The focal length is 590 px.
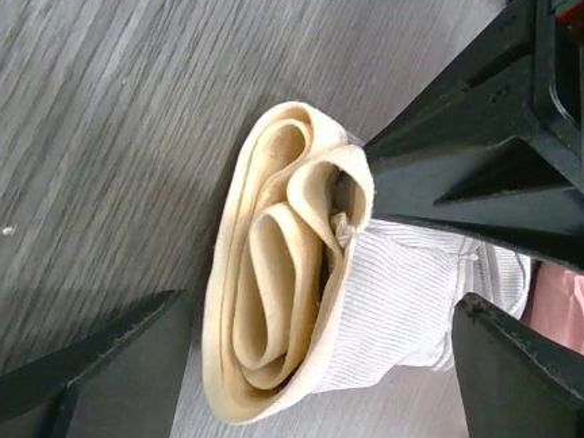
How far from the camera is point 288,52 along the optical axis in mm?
158

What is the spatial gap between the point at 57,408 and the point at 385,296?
0.482 ft

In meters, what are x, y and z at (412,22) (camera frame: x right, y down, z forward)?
(0.043, -0.070, 0.206)

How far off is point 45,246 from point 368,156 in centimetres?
9.1

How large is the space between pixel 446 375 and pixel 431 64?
247 mm

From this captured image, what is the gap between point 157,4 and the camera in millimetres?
121

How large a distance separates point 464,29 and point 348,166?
0.430 feet

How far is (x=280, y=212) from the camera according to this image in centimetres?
14.2

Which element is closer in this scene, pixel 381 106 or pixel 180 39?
pixel 180 39

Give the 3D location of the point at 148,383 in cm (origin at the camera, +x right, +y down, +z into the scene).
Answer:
(-2.9, 3.3, 11.8)

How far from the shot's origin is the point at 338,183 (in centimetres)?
15.3

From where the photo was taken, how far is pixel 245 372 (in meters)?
0.142

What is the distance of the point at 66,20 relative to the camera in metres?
0.107

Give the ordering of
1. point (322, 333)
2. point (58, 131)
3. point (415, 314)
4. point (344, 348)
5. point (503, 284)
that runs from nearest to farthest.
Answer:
point (58, 131)
point (322, 333)
point (344, 348)
point (415, 314)
point (503, 284)

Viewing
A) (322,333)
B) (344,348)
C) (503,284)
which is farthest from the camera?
(503,284)

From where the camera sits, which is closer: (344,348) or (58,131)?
(58,131)

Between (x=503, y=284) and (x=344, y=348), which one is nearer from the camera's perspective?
(x=344, y=348)

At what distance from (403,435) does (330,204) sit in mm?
259

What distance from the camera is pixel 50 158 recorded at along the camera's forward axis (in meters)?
0.113

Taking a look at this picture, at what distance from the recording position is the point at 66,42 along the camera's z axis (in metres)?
0.108

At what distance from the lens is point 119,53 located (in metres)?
0.117

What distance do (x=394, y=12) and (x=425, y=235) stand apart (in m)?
0.082

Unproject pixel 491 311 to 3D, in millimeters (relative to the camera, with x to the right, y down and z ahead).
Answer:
(43, 20, 122)
